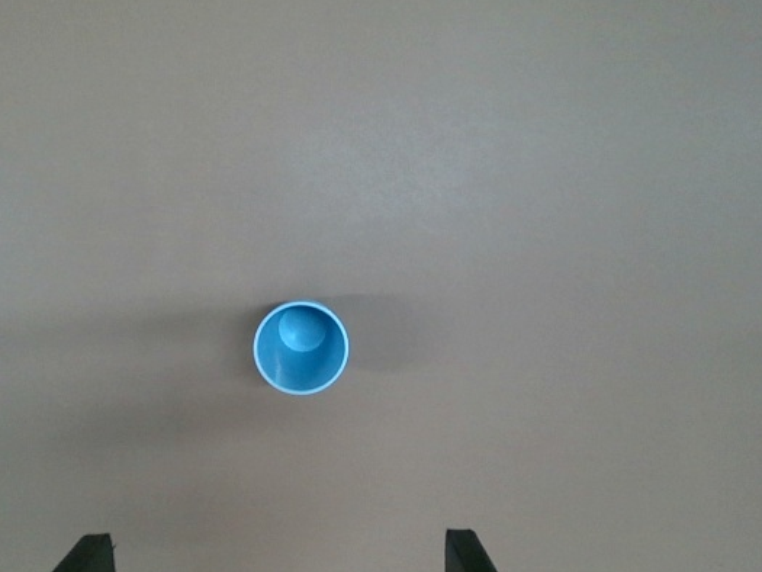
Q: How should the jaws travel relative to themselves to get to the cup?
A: 0.0 centimetres right, then 1.0 centimetres up, then 39.1 centimetres forward
